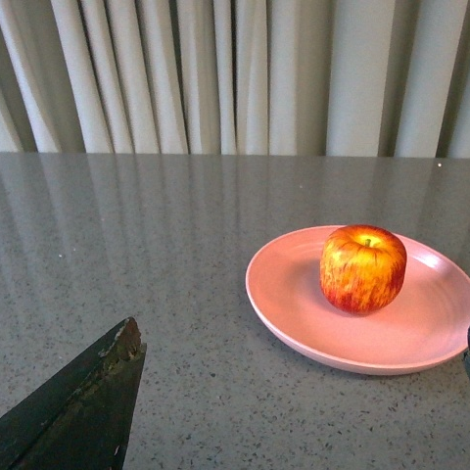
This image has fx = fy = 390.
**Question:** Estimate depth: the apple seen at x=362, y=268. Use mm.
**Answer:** 291mm

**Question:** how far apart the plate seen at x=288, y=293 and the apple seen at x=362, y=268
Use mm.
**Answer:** 82mm

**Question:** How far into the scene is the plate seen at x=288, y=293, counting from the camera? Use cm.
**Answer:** 34.9cm

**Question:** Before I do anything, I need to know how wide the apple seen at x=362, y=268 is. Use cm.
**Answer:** 6.5cm

